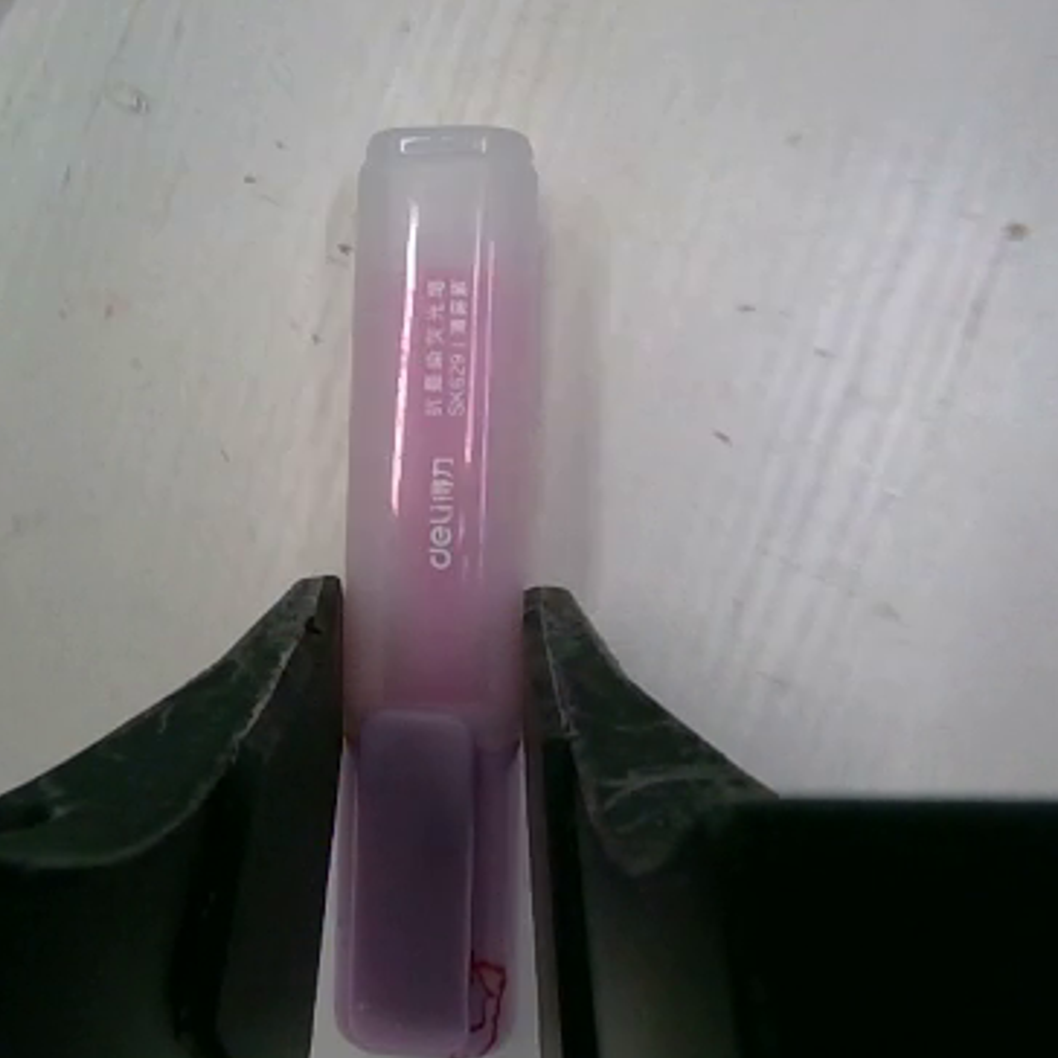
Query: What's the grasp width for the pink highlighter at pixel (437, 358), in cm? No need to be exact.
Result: 2 centimetres or so.
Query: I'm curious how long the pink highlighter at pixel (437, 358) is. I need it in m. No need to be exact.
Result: It measures roughly 0.11 metres.
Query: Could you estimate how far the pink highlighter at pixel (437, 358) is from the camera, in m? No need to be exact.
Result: Maybe 0.14 metres.
